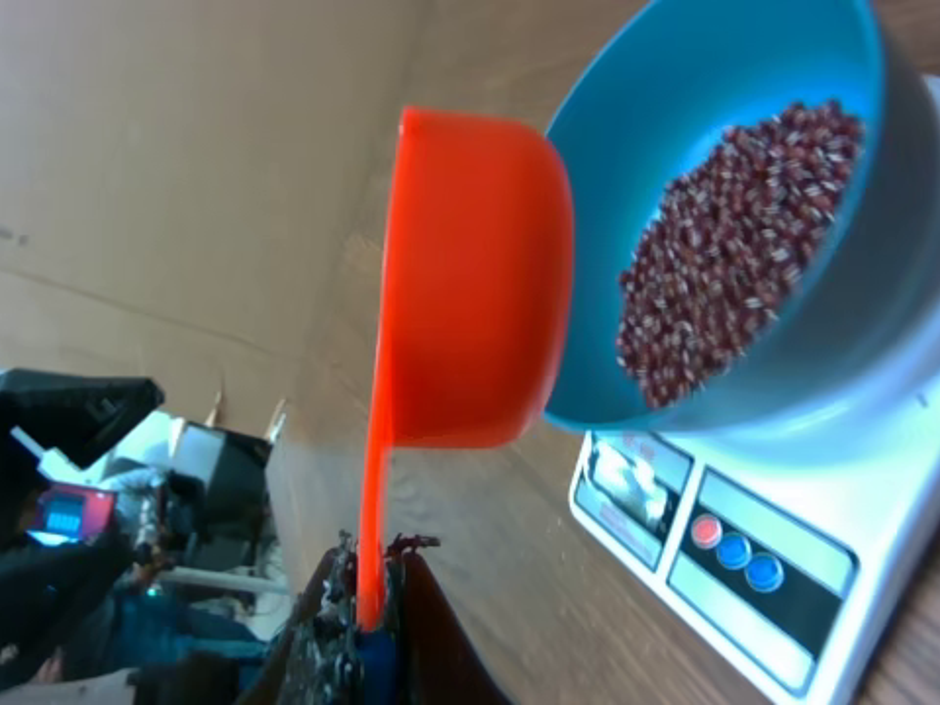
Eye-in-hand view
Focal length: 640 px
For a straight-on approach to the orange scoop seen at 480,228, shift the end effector 0.01 m right and 0.05 m up.
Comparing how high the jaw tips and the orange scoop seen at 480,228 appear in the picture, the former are lower.
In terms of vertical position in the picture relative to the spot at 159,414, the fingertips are further down.
